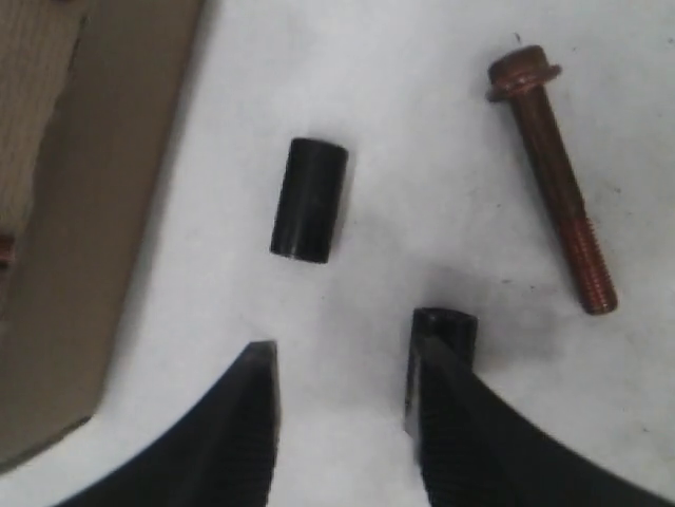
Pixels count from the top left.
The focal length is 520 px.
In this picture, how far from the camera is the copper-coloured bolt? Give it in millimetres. The camera is 140 mm from the copper-coloured bolt.
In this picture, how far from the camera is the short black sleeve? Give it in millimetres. The camera is 143 mm from the short black sleeve.
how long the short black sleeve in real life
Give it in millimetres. About 33 mm, I think.
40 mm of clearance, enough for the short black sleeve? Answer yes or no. Yes
